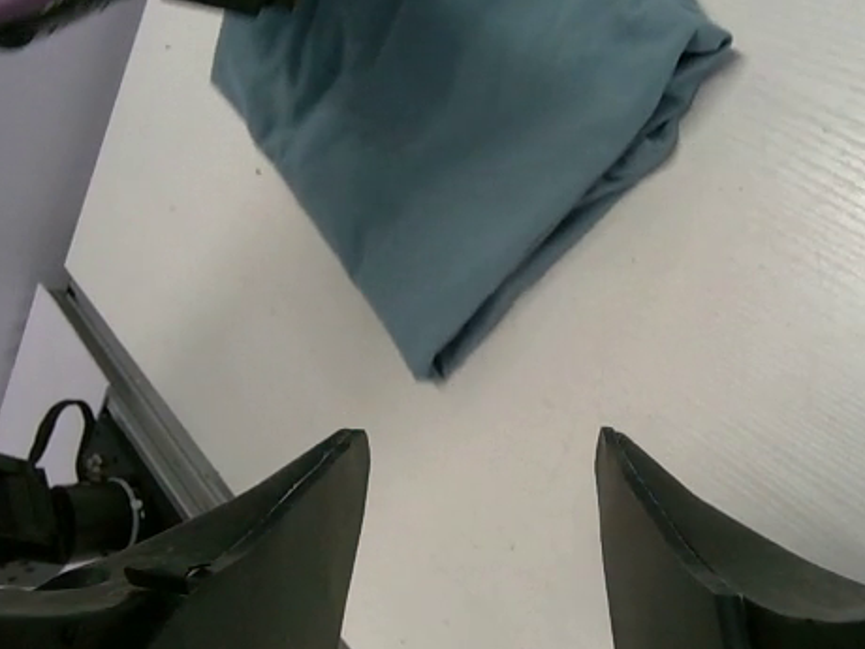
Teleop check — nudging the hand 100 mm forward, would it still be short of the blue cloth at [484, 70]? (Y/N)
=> Y
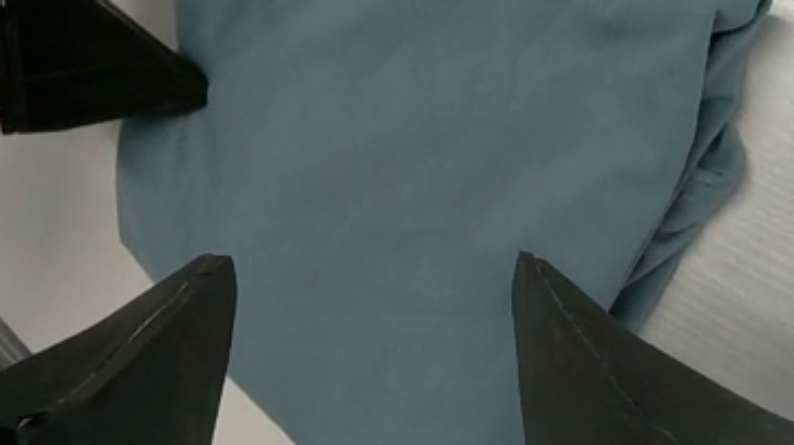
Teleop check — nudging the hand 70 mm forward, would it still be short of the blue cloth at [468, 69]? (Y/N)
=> Y
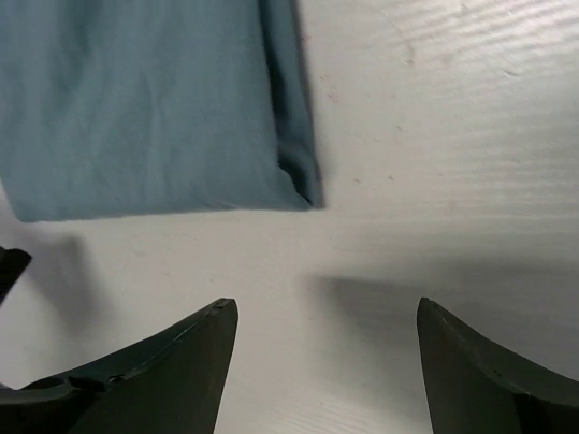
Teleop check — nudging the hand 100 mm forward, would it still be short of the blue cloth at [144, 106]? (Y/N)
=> N
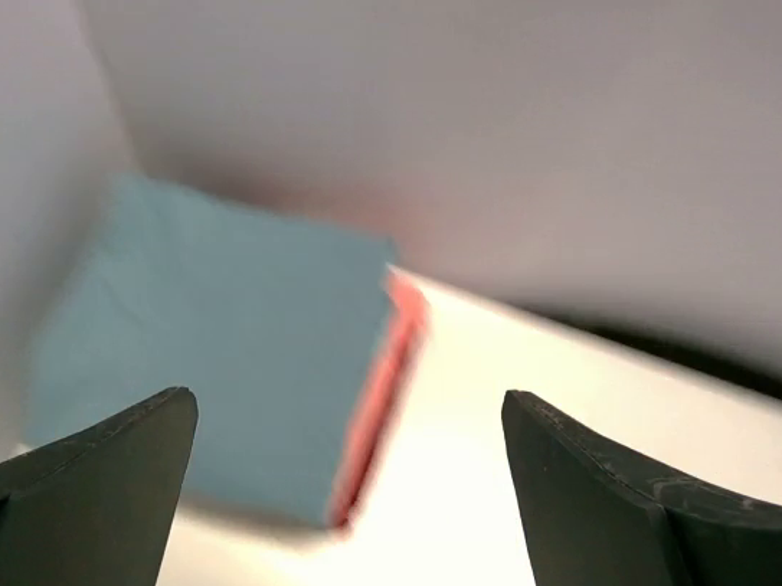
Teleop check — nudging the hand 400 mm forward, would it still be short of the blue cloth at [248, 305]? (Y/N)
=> N
